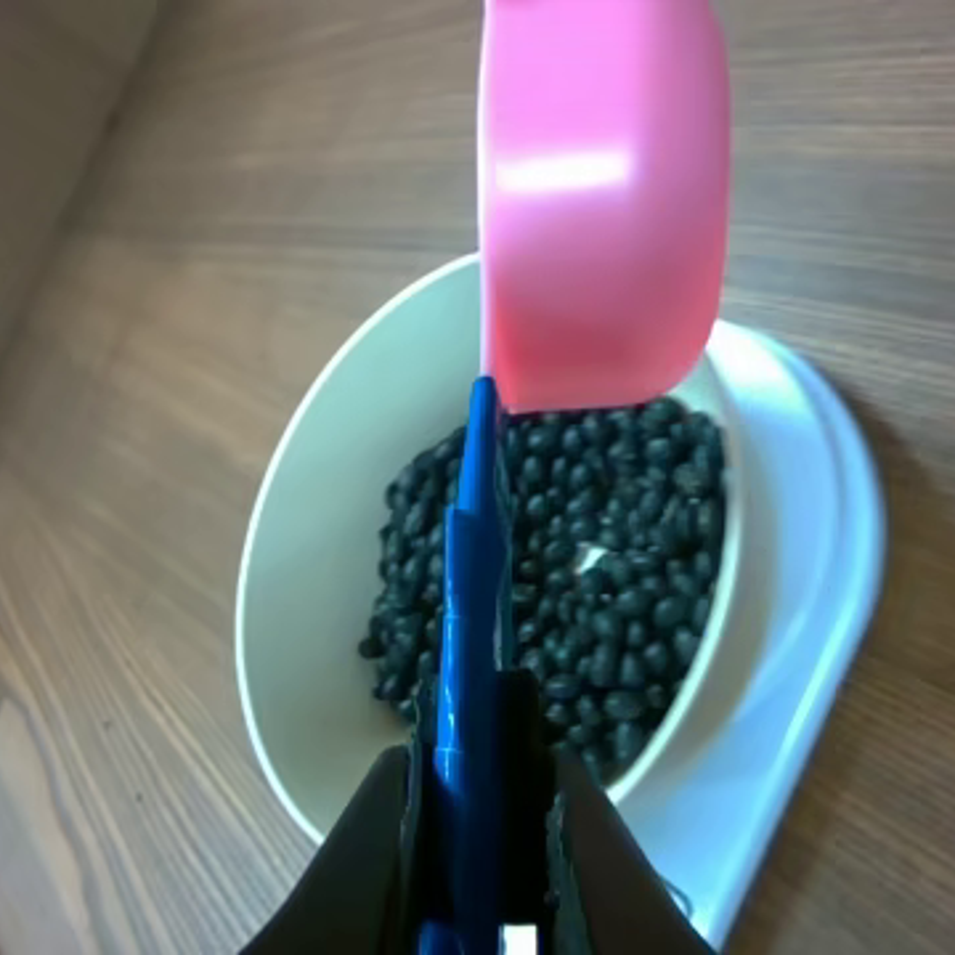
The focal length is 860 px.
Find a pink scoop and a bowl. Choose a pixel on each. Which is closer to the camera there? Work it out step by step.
Pink scoop: pixel (606, 102), depth ≈ 11.5 cm
Bowl: pixel (380, 409), depth ≈ 29.0 cm
Comparison: 11.5 < 29.0
Closer to the camera: pink scoop
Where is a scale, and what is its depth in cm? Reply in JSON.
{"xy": [699, 821], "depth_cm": 23.7}
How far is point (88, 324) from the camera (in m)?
0.705
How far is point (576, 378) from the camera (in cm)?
13.2
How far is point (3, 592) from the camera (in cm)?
65.9
